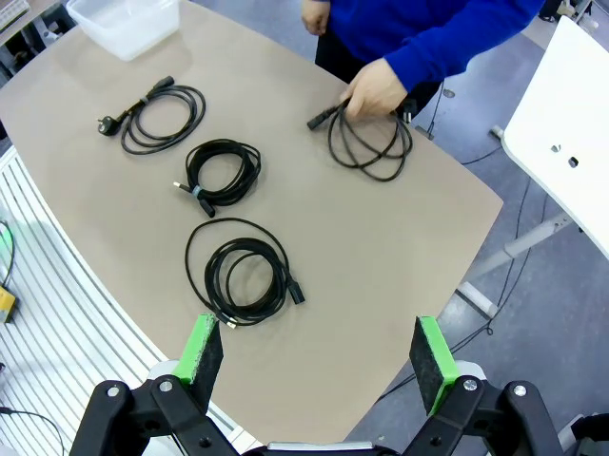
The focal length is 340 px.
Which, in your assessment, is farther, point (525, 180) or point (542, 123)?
point (525, 180)

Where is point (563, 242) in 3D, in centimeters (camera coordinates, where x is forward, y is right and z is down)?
(155.4, 144.4, 4.2)

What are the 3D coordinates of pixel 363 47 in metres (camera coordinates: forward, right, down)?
(0.715, 0.133, -0.439)

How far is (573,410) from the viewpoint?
1.236 meters

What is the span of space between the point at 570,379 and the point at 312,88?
1835 millimetres

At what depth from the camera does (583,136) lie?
2.300ft

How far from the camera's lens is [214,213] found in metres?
0.540

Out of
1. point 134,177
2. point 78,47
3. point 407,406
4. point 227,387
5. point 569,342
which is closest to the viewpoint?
point 227,387

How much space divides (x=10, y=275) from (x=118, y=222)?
430 mm

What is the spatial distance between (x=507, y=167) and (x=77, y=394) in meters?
2.103

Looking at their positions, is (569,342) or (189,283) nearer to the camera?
(189,283)

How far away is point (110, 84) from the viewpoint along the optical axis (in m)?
0.644

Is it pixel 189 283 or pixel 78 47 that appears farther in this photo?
pixel 78 47

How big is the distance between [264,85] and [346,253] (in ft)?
1.255

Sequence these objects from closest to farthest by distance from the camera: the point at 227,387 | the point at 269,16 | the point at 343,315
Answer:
the point at 227,387, the point at 343,315, the point at 269,16

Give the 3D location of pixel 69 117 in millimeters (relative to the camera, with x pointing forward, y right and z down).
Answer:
(609, -524, -262)

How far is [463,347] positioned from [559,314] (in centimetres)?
62.1

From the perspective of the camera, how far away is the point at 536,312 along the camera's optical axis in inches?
55.78

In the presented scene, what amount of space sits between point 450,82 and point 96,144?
6.622 feet

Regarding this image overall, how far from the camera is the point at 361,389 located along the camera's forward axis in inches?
18.51

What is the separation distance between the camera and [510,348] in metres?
1.356

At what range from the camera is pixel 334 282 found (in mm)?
524

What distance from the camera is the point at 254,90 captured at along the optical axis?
647 millimetres
